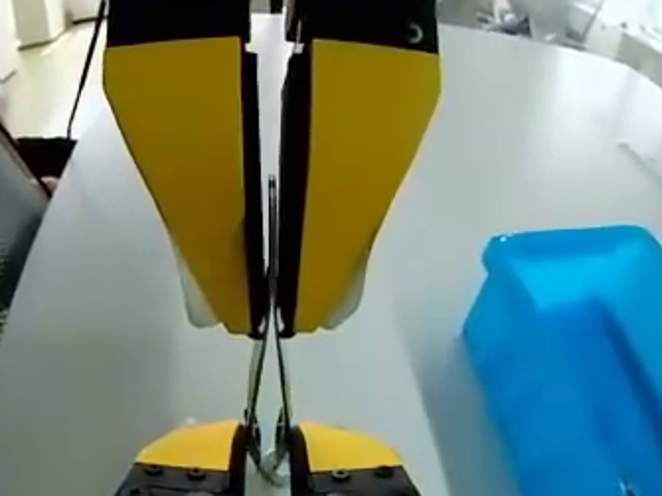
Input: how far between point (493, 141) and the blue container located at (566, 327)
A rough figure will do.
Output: approx. 20 centimeters
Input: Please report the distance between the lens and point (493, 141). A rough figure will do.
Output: approx. 35 centimeters
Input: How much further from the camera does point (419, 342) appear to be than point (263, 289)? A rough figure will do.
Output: approx. 12 centimeters
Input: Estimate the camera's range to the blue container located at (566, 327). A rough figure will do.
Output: approx. 20 centimeters
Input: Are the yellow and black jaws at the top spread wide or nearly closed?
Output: They are nearly closed, with only a narrow gap between them.
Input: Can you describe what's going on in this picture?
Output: Two yellow and black grippers face each other over a smooth, pale tabletop, with a thin, shiny metal object between them. A bright blue container sits on the right, and the background beyond the table is blurry and cluttered.
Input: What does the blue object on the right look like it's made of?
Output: It looks like it's made of plastic.
